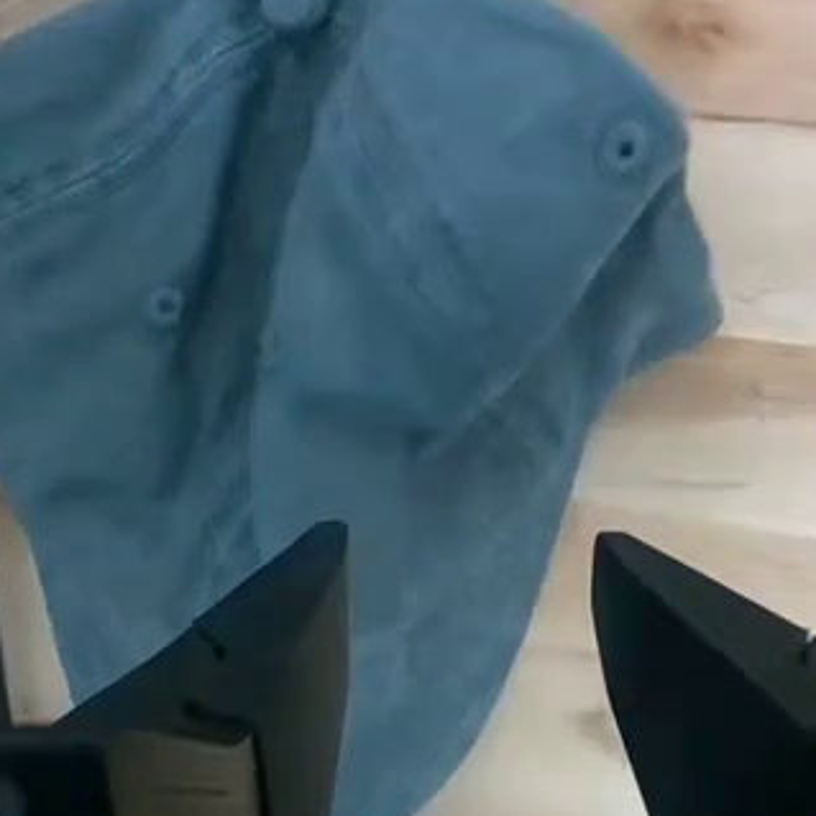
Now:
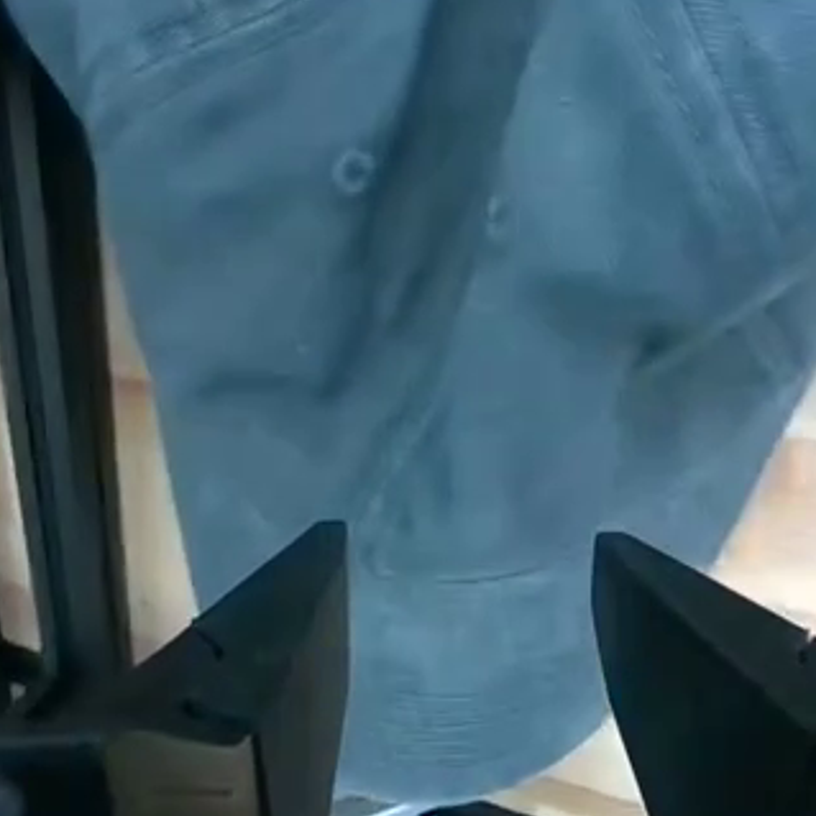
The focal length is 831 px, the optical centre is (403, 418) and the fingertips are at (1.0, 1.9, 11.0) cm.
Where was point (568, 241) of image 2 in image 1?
[321, 365]
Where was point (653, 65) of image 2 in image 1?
[370, 226]
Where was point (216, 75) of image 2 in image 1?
[41, 233]
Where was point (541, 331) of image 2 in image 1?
[323, 432]
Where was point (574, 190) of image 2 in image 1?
[322, 324]
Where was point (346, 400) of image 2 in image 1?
[177, 499]
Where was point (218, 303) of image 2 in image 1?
[63, 421]
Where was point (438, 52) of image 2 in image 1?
[237, 202]
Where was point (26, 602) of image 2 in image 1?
out of view
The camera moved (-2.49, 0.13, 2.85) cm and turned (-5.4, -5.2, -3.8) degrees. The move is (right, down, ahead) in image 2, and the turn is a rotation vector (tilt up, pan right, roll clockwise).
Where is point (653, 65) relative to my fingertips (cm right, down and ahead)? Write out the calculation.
Same point in image 1: (370, 226)
Lens distortion: small
Corrected for the turn = (370, 226) rotated by (5.4, 5.2, 3.8) degrees = (461, 142)
Shift in x = 461 - 653 = -192 px
Pixels from centre = 461 - 403 = 58 px
Depth = (focal length * move right - pixels from centre * move ahead) / shift = (831 * (-2.49) - 58 * 2.85) / (-192) = (-2069.19 - 165.3) / (-192) = -2234.49 / (-192) = 11.6 cm
Right of the camera = (x - centre x) * depth / focal length = (653 - 403) * 11.6 / 831 = 3.5 cm
Down from the camera = (y - centre y) * depth / focal length = (65 - 418) * 11.6 / 831 = -4.9 cm
Offset = (right, down, depth) - fingertips = (3.5, -4.9, 11.6) - (1.0, 1.9, 11.0) = (2.5, -6.8, 0.6) cm
Between the fingers? no
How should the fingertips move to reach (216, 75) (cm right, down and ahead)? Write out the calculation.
Same point in image 1: (41, 233)
Lens distortion: small
Corrected for the turn = (41, 233) rotated by (5.4, 5.2, 3.8) degrees = (135, 135)
Shift in x = 135 - 216 = -81 px
Pixels from centre = 135 - 403 = -268 px
Depth = (focal length * move right - pixels from centre * move ahead) / shift = (831 * (-2.49) - (-268) * 2.85) / (-81) = (-2069.19 - (-763.8)) / (-81) = -1305.39 / (-81) = 16.1 cm
Right of the camera = (x - centre x) * depth / focal length = (216 - 403) * 16.1 / 831 = -3.6 cm
Down from the camera = (y - centre y) * depth / focal length = (75 - 418) * 16.1 / 831 = -6.6 cm
Offset = (right, down, depth) - fingertips = (-3.6, -6.6, 16.1) - (1.0, 1.9, 11.0) = (-4.6, -8.5, 5.1) cm
Between the fingers? no
